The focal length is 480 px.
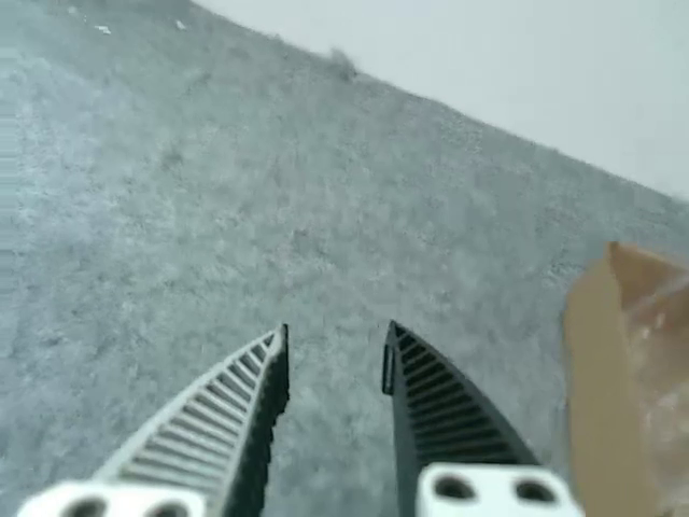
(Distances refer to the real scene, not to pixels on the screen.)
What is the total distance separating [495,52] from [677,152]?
6.63 inches

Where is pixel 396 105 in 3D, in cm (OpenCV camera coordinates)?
(4.9, -14.0, 43.4)

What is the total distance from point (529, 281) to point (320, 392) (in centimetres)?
15.7

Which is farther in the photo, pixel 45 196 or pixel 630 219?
pixel 630 219

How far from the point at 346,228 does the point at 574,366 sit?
15.0cm

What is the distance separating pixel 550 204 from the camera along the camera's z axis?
1.217 ft

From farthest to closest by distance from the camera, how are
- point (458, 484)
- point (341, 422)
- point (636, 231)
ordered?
point (636, 231) > point (341, 422) > point (458, 484)

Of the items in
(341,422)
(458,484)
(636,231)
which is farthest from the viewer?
(636,231)

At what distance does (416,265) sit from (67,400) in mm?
191

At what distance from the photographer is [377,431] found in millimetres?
214

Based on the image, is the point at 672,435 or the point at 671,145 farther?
the point at 671,145

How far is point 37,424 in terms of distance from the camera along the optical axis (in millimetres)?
188

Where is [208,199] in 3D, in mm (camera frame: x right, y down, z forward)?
(-82, -38, 298)

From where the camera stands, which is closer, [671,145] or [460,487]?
[460,487]

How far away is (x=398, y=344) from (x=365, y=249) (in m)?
0.174

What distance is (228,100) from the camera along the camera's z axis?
1.264ft

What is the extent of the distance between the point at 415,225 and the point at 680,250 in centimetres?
20.9

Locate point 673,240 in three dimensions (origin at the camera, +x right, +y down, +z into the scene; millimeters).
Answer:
(251, -16, 369)

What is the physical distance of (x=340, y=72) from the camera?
45.2cm

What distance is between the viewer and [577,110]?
0.406m

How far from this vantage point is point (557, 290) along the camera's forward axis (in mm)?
302

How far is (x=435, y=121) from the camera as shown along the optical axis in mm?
427

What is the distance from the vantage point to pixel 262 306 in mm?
249
